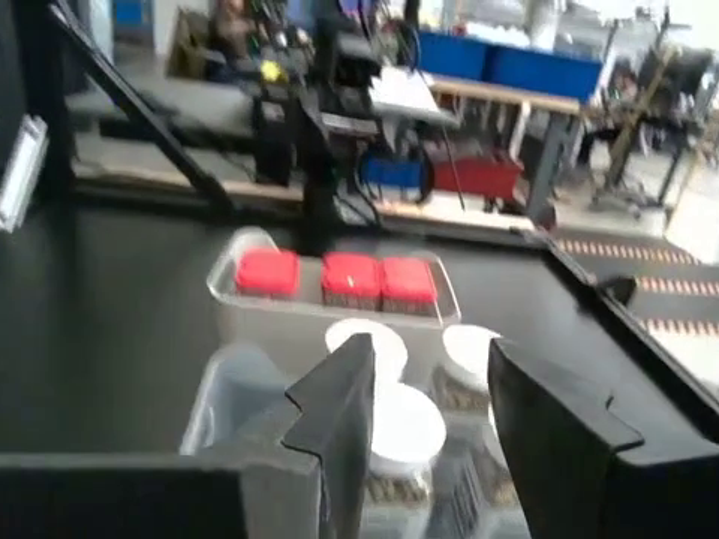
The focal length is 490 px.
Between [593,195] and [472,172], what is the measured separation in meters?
2.39

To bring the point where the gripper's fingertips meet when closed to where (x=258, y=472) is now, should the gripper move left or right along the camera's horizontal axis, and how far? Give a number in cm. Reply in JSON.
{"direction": "left", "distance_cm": 2.4}

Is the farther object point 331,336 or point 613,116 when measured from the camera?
point 613,116

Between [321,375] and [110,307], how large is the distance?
450 mm

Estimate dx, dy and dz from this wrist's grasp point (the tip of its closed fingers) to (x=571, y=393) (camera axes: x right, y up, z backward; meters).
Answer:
(0.016, 0.000, 0.035)

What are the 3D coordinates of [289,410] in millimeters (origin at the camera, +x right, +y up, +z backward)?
(-10, -20, -69)

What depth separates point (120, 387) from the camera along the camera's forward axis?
14.68 inches

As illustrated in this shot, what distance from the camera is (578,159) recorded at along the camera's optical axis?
4.50 m

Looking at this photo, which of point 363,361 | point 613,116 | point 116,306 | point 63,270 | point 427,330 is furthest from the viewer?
point 613,116

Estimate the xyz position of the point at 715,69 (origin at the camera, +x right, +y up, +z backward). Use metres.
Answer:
(3.108, 1.747, -4.034)

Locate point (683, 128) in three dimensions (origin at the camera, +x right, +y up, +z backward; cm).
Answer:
(297.1, 129.6, -425.1)

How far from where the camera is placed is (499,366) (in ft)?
0.31

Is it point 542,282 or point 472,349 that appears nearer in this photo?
point 472,349

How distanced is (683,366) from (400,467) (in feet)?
1.42

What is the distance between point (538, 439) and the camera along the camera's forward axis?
7.6 centimetres

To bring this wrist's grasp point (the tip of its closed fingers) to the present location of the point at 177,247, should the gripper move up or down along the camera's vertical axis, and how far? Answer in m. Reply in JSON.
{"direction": "up", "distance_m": 0.046}

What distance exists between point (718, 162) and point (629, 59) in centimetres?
152.2

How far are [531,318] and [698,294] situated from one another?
10.098ft

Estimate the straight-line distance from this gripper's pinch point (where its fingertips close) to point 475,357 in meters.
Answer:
0.17

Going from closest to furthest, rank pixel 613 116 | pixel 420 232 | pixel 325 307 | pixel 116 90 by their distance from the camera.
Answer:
pixel 325 307
pixel 116 90
pixel 420 232
pixel 613 116

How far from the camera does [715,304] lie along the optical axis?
111.04 inches

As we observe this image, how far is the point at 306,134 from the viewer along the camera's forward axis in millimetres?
508

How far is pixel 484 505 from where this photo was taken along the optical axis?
0.736 ft

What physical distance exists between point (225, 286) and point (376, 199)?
0.54m

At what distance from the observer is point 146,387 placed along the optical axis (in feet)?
1.23

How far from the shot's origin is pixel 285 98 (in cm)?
51.6

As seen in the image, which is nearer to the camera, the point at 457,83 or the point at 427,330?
the point at 427,330
